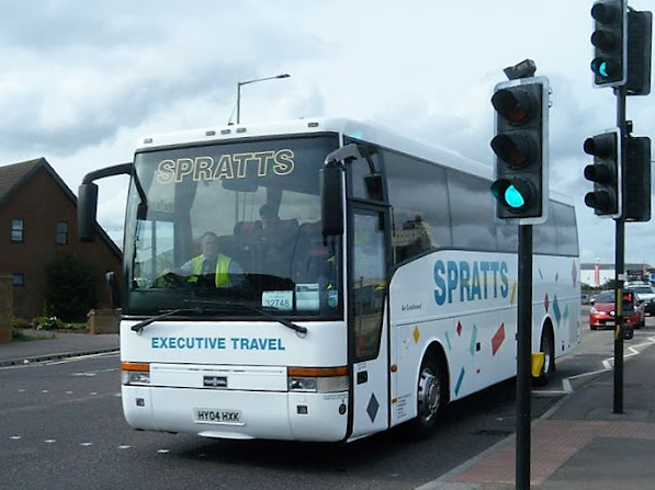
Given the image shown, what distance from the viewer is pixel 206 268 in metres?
8.28

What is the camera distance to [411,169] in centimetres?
978

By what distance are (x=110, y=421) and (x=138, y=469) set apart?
308 cm

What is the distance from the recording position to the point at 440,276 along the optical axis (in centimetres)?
1024

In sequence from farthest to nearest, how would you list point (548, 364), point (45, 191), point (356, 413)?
point (45, 191)
point (548, 364)
point (356, 413)

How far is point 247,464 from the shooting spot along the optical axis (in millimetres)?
8631

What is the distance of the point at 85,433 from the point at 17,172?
39.8 metres

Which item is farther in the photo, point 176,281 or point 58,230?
point 58,230

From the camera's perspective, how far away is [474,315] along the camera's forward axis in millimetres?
11465

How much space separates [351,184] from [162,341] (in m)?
2.41

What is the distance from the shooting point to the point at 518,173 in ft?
22.3

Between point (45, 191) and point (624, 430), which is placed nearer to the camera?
point (624, 430)

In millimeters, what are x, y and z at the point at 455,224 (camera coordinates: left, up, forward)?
(-1637, 266, 10918)

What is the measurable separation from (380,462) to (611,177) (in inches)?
187

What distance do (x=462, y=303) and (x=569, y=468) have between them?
133 inches

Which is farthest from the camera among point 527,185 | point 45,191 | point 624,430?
point 45,191

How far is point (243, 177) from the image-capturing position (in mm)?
8366

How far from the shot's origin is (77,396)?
14.0m

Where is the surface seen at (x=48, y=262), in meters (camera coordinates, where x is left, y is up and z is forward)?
(15.15, -0.95, 46.61)

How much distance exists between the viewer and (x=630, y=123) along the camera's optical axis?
11.4m

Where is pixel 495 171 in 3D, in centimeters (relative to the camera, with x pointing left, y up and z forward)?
(-135, 59, 691)

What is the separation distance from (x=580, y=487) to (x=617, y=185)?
4722 mm

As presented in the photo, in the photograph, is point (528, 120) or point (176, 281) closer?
point (528, 120)
